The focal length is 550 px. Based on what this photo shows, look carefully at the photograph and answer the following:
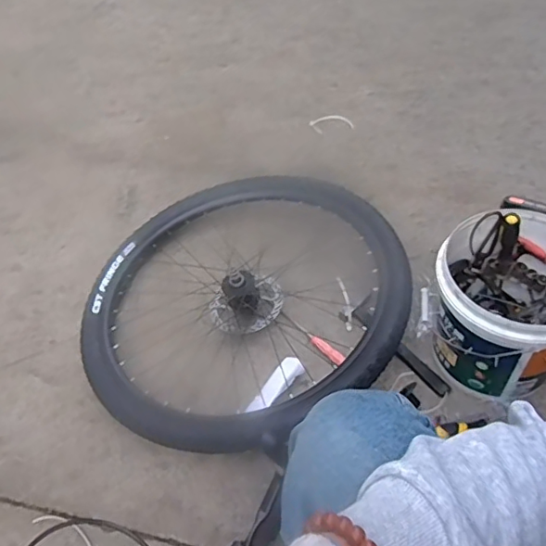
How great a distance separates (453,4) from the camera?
213.4 centimetres

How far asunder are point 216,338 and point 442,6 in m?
1.738

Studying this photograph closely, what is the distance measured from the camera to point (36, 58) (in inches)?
79.11

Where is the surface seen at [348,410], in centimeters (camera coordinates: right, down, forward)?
(6.5, 11.8, 47.0)

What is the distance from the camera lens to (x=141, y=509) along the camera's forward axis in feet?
3.059

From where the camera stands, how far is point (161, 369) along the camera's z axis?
1.084m

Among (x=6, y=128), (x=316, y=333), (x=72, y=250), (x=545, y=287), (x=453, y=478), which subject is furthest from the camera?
(x=6, y=128)

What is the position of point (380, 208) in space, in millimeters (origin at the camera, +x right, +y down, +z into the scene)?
(270, -162, 1380)

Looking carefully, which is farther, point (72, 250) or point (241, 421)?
point (72, 250)

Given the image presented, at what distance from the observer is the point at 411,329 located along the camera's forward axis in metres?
1.111

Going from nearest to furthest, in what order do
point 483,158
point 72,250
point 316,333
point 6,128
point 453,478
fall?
point 453,478, point 316,333, point 72,250, point 483,158, point 6,128

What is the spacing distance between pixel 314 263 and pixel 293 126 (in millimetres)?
583

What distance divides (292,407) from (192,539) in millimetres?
269

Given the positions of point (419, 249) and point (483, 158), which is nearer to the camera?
point (419, 249)

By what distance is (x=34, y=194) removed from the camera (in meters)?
1.497

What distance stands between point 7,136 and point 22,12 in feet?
2.842

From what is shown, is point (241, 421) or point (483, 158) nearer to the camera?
point (241, 421)

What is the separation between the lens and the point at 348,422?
0.456 meters

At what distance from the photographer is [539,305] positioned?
3.460ft

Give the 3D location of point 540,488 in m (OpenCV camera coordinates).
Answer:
(0.170, 0.136, 0.340)

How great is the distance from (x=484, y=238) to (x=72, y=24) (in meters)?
1.875

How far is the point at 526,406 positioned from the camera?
0.390 metres

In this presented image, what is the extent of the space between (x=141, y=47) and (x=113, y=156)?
24.38 inches
